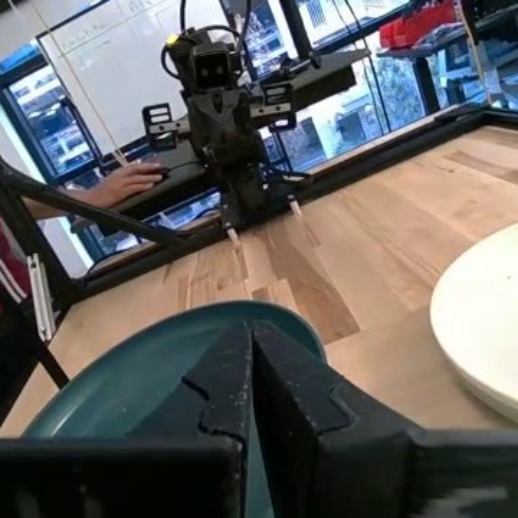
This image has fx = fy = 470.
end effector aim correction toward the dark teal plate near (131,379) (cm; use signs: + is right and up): -7, -15
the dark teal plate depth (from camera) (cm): 34
